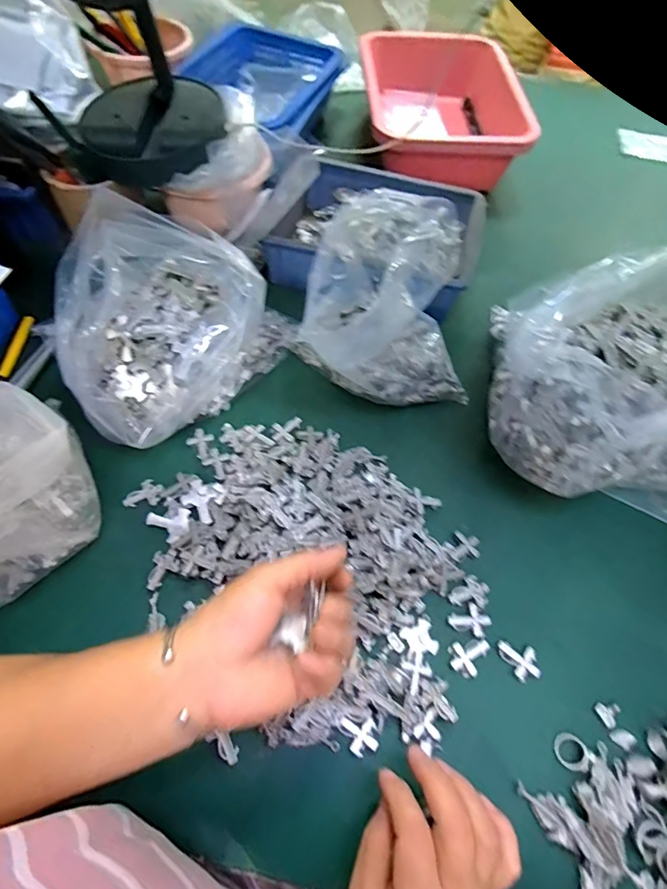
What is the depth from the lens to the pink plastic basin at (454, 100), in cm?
69.0
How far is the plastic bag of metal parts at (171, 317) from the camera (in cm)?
43.6
